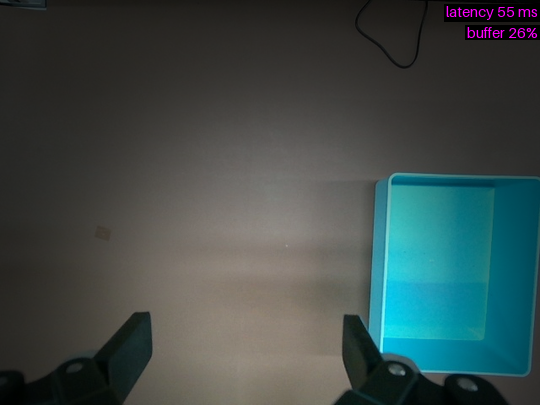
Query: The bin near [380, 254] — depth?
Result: 55.8 cm
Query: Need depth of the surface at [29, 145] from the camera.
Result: 62.1 cm
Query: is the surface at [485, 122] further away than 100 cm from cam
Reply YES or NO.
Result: NO
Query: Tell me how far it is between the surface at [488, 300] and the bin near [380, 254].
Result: 24.5 cm
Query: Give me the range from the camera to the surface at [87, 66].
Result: 61.2 cm
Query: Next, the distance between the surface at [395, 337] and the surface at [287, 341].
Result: 20.5 cm
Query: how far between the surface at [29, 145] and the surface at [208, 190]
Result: 35.9 cm
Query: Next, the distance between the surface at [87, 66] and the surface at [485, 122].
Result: 75.4 cm
